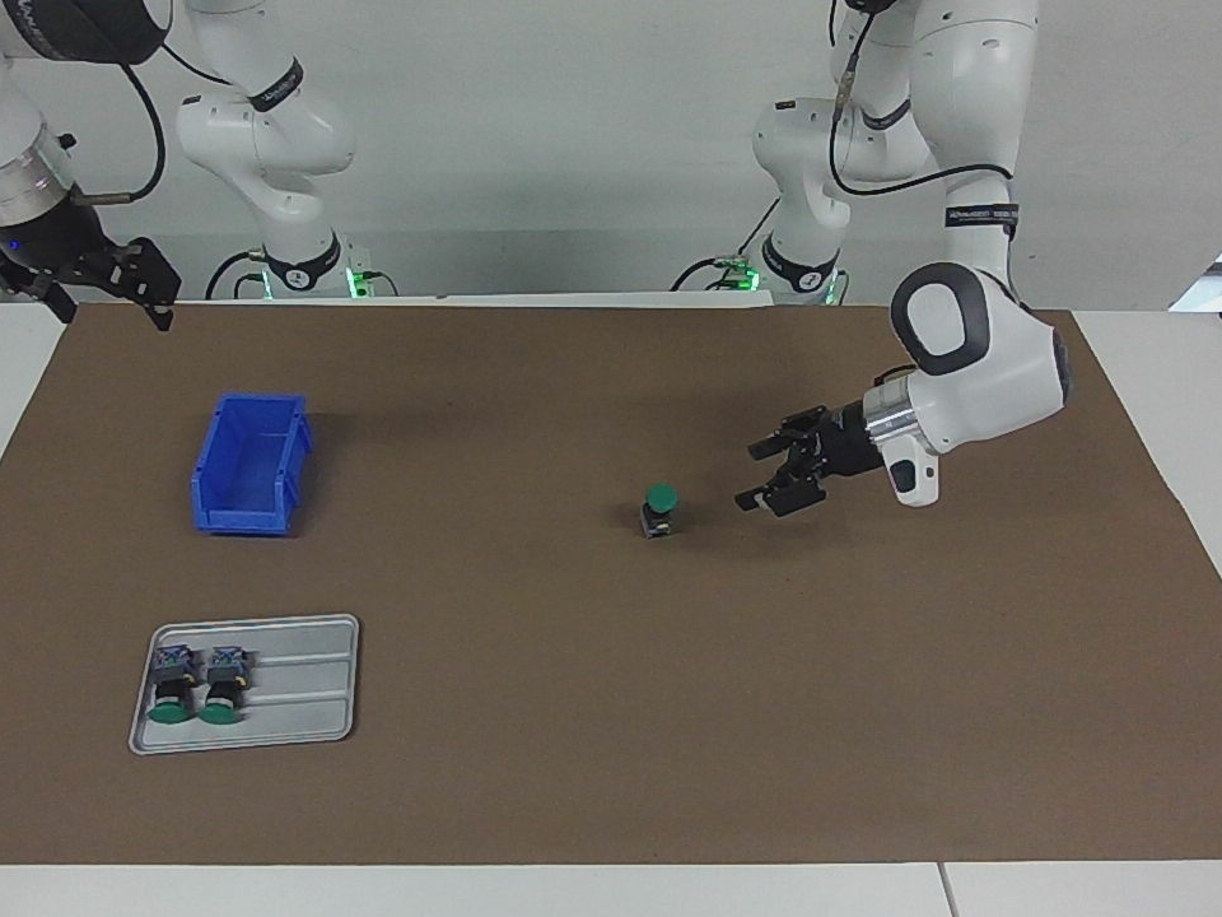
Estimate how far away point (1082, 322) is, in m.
1.247
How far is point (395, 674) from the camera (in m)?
0.895
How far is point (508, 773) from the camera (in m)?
0.836
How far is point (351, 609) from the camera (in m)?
0.938
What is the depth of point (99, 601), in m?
0.939
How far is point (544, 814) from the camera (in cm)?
81.1
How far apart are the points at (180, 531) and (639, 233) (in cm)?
131.7
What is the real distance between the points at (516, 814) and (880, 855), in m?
0.370
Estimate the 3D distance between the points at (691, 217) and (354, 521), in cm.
124.2
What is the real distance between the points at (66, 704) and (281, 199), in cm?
74.6
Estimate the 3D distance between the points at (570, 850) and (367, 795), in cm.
21.8
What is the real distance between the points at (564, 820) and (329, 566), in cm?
41.0
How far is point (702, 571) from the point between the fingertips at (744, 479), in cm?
13.2
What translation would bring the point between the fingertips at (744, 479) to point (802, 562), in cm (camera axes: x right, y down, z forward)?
8.9, 10.6, 6.0
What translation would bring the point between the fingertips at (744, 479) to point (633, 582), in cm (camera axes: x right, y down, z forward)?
-12.7, 12.8, 3.8
